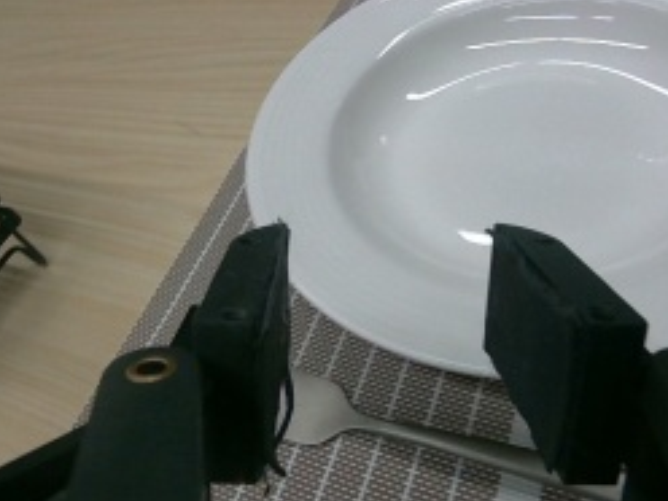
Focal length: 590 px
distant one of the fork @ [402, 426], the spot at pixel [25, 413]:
The spot at pixel [25, 413].
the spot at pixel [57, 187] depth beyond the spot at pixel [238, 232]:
60 mm.
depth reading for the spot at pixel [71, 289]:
265 mm.
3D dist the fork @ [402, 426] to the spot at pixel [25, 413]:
150 mm.
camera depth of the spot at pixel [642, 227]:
195 mm.
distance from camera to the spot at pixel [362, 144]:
244 mm.
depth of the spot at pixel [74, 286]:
266 mm.
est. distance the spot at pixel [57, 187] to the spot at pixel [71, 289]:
79 mm.
